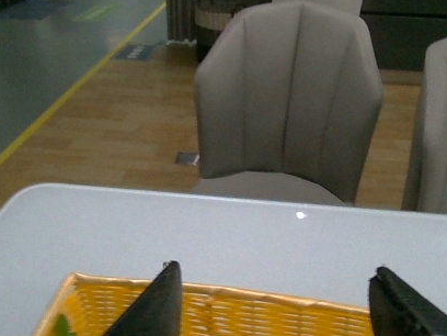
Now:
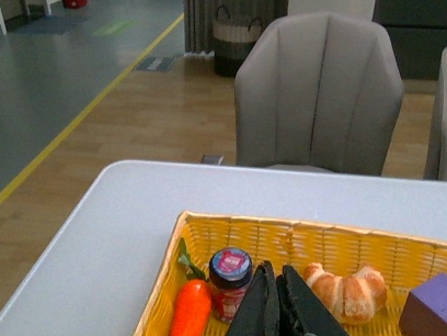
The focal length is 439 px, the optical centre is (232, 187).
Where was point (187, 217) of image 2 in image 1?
[77, 282]
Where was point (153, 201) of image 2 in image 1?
[66, 239]
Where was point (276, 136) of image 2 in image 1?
[241, 143]
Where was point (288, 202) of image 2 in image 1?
[230, 240]
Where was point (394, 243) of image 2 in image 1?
[345, 318]
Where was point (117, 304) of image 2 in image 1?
out of view
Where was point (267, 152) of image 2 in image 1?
[231, 160]
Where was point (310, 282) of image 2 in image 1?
out of view
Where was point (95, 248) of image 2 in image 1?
out of view
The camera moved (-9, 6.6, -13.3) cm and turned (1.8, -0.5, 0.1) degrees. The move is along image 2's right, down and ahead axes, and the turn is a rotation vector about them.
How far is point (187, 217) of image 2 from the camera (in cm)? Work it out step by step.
In image 1: (77, 282)
Lens distortion: small
Corrected for the turn = (77, 282) rotated by (-1.8, 0.5, -0.1) degrees = (80, 296)
Shift in x = 80 - 187 = -107 px
Pixels from centre = 80 - 232 = -152 px
Depth = (focal length * move right - pixels from centre * move ahead) / shift = (439 * (-9) - (-152) * (-13.3)) / (-107) = (-3951 - 2021.6) / (-107) = -5972.6 / (-107) = 55.8 cm
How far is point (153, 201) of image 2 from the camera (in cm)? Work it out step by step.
In image 1: (66, 239)
Lens distortion: small
Corrected for the turn = (66, 239) rotated by (-1.8, 0.5, -0.1) degrees = (70, 253)
Shift in x = 70 - 153 = -83 px
Pixels from centre = 70 - 232 = -162 px
Depth = (focal length * move right - pixels from centre * move ahead) / shift = (439 * (-9) - (-162) * (-13.3)) / (-83) = (-3951 - 2154.6) / (-83) = -6105.6 / (-83) = 73.6 cm
